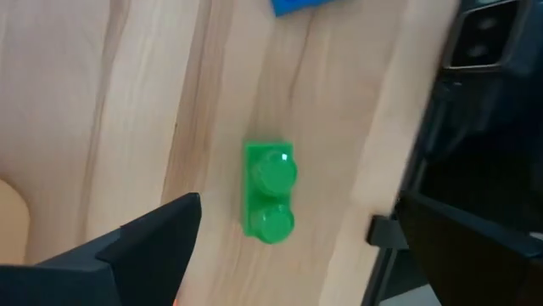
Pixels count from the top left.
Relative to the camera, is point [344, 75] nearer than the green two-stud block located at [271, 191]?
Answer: No.
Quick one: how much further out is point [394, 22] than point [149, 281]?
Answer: 140 millimetres.
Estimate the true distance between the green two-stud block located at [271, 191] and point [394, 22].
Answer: 163 millimetres.
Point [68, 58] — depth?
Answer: 155 millimetres.
